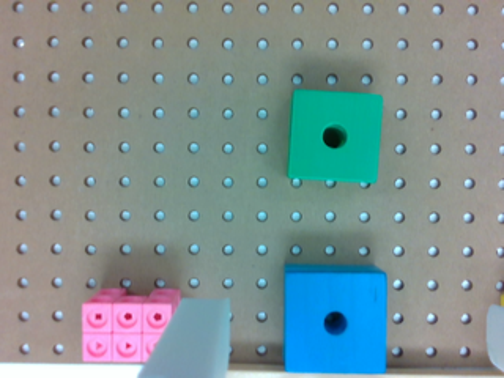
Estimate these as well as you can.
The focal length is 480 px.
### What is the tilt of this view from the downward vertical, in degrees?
3°

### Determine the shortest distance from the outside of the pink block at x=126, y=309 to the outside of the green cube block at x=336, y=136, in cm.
13cm

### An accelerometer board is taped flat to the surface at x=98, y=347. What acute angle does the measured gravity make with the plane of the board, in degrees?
87°

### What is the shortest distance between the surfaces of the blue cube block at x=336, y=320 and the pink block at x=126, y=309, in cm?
10cm

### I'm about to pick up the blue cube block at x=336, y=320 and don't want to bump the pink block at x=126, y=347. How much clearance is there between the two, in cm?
10cm

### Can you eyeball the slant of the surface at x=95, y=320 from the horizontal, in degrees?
6°

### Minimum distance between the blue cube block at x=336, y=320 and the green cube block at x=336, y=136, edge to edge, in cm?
6cm

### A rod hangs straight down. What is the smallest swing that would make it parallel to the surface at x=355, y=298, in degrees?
88°

